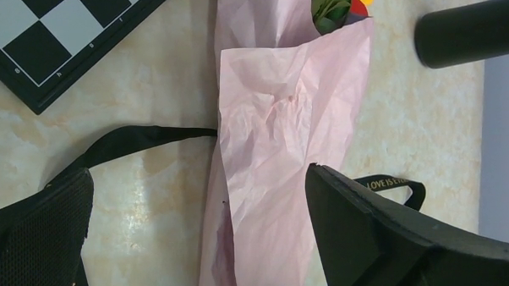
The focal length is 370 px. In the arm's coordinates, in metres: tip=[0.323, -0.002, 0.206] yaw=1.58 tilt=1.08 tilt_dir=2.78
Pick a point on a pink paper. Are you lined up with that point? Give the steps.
Pink paper: pixel (293, 85)
Going straight down, the gripper lands at: (78, 168)
Offset right in the picture ≈ 0.143 m
Offset up in the picture ≈ 0.068 m
Picture right, in the arm's axes = (cos(yaw), sin(yaw)) = (cos(1.58), sin(1.58)) = (-0.009, 1.000)
Picture up, in the arm's axes = (-sin(yaw), cos(yaw)) = (-1.000, -0.009)
Move = offset right · picture right + offset up · picture up = 0.143 · (-0.009, 1.000) + 0.068 · (-1.000, -0.009) = (-0.069, 0.142) m
New position = tip + move = (0.323, -0.002) + (-0.069, 0.142) = (0.254, 0.140) m
Distance to move = √((-0.069)² + 0.142²) = 0.158 m
Lined up (within 0.02 m)? 0.158 ≥ 0.02, so no
